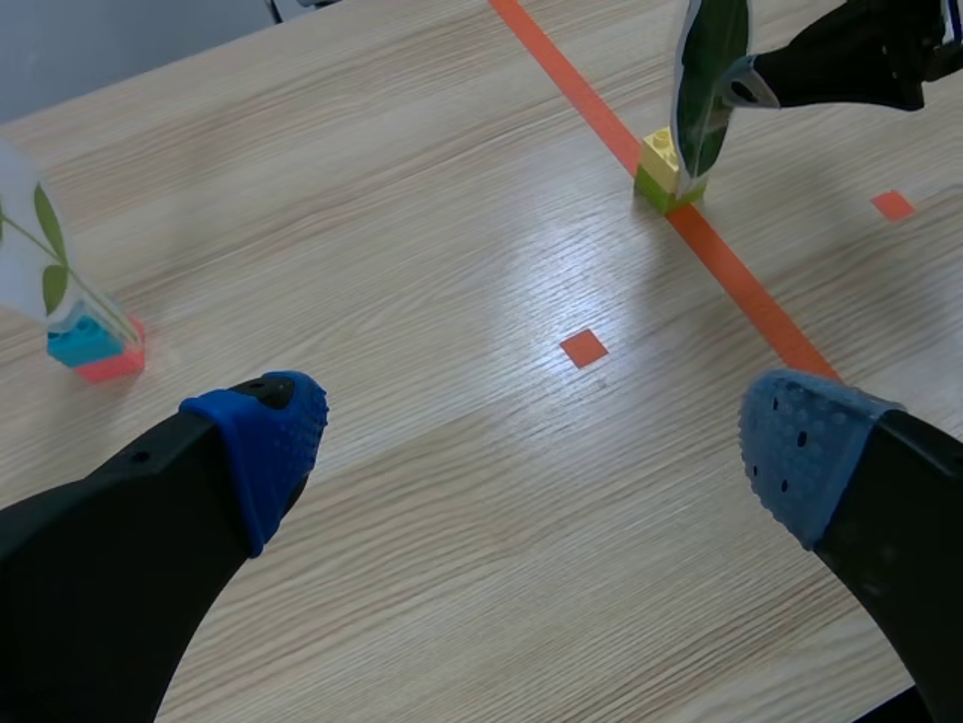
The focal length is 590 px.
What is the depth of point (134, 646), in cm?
7.3
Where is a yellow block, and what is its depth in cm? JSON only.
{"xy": [659, 161], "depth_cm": 34.8}
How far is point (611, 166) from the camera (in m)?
0.390
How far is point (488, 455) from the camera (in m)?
0.314
